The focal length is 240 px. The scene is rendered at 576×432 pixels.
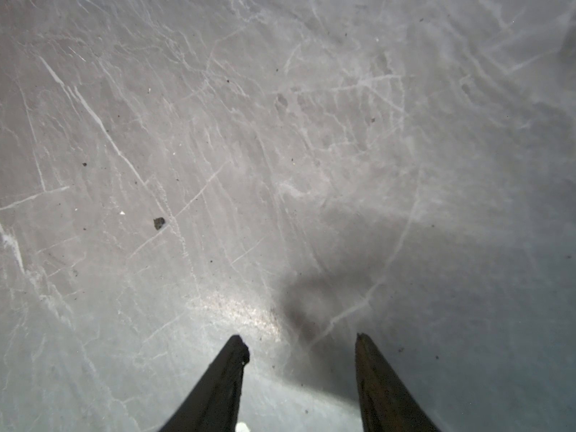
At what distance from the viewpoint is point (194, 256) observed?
5.32 inches

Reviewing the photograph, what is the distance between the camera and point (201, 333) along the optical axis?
0.133 meters

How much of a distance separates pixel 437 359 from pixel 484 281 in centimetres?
3.7

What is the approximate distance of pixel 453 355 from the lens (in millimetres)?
100

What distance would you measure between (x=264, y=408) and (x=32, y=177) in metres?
0.201

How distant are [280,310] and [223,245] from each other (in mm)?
43

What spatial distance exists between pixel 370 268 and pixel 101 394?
0.169 meters

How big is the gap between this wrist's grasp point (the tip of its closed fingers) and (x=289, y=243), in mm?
43

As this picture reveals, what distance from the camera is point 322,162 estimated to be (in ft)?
0.385

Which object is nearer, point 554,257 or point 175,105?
point 554,257

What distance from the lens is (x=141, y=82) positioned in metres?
0.148

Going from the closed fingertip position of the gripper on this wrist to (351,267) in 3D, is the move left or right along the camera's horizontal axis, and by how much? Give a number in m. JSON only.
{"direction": "right", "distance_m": 0.027}

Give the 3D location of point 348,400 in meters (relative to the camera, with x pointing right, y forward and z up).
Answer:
(0.028, 0.112, -0.079)

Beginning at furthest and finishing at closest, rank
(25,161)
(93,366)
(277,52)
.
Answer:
(25,161)
(93,366)
(277,52)

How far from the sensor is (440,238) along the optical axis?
102mm

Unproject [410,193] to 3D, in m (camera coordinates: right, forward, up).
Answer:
(0.055, 0.106, 0.009)

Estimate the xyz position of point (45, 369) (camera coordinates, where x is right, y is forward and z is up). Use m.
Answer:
(-0.152, 0.162, -0.090)

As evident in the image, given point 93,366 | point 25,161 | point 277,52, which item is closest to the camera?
point 277,52

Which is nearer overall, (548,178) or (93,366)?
(548,178)

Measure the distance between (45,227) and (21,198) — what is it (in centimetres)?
3.0

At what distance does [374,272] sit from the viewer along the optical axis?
0.110 metres

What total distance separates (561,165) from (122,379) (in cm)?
23.6

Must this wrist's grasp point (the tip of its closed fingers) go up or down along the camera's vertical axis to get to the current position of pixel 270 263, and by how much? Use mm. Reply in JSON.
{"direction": "up", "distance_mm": 25}

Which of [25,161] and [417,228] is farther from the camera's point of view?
[25,161]

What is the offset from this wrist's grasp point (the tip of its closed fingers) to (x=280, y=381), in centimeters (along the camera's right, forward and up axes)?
(-0.7, 2.5, -2.8)

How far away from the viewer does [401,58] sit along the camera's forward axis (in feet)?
0.355

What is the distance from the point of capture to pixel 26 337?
167 mm
